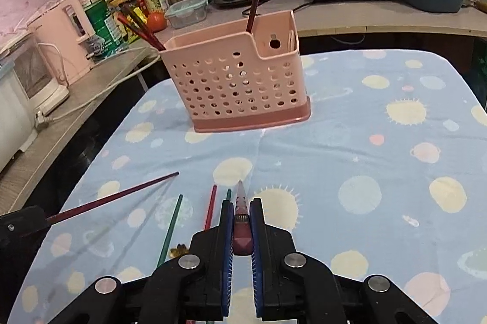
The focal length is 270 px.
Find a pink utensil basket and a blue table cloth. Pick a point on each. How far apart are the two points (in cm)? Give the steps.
Pink utensil basket: pixel (235, 78), depth ≈ 34.8 cm
Blue table cloth: pixel (398, 180), depth ≈ 25.6 cm
Difference across the image ≈ 21.9 cm
Depth difference = 34.8 - 25.6 = 9.2 cm
Straight-line distance = √(difference across the image² + depth difference²) = √(21.9² + 9.2²) = 23.8 cm
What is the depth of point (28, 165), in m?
0.393
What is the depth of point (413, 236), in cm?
20.6
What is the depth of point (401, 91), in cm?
36.4
